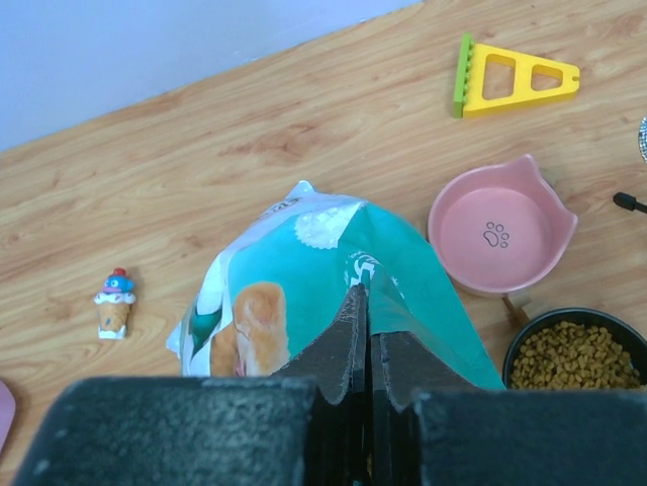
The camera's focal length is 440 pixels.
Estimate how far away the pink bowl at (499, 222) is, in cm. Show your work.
Actual size ≈ 12.5 cm
Edges: (460, 176), (539, 280)
Size in pixels = √((539 − 460)² + (280 − 176)²) = 131 px
Depth = focal length × actual size ÷ size in pixels = 440 × 12.5 ÷ 131 = 42.0 cm
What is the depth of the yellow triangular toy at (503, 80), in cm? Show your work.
Actual size ≈ 13.2 cm
Edges: (457, 74), (576, 90)
Size in pixels = √((576 − 457)² + (90 − 74)²) = 120 px
Depth = focal length × actual size ÷ size in pixels = 440 × 13.2 ÷ 120 = 48.4 cm
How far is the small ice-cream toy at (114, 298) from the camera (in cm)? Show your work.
Actual size ≈ 7.7 cm
Edges: (114, 269), (114, 338)
Size in pixels = 338 − 269 = 69 px
Depth = focal length × actual size ÷ size in pixels = 440 × 7.7 ÷ 69 = 49.1 cm
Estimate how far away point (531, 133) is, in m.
0.49
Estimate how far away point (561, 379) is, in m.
0.36
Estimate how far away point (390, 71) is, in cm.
55.0
